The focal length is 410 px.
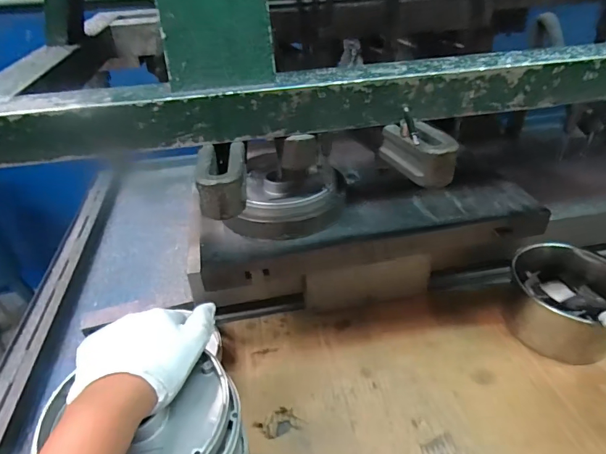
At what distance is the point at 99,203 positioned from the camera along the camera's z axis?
1.158 m

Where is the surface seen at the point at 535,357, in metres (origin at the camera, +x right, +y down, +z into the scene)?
(0.304, 0.171, 0.537)

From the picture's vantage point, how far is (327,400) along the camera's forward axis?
49.4cm

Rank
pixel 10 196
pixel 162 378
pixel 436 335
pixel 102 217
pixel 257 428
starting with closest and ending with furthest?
pixel 162 378
pixel 257 428
pixel 436 335
pixel 102 217
pixel 10 196

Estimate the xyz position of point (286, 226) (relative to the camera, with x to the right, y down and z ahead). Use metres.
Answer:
(-0.019, -0.001, 0.471)

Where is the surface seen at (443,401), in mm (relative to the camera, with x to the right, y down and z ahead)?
(167, 207, 489)

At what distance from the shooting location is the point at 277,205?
0.469 meters

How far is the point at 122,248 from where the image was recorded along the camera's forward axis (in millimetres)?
1012

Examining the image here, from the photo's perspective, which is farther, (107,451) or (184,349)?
(184,349)

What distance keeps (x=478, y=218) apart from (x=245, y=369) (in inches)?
13.68

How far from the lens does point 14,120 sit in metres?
0.258

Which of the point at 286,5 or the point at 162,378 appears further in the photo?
the point at 286,5

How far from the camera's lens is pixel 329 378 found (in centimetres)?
51.8

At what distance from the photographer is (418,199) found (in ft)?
1.738

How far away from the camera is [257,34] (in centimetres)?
27.3

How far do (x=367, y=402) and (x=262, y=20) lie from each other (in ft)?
1.385

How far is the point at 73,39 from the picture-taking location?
0.448 meters

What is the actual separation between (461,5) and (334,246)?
49.6 centimetres

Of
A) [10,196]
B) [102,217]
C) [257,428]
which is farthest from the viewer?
[10,196]

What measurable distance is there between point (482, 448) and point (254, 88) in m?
0.435

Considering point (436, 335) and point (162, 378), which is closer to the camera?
point (162, 378)

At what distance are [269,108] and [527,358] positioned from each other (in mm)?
478

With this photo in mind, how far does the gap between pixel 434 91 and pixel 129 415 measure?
1.029 feet
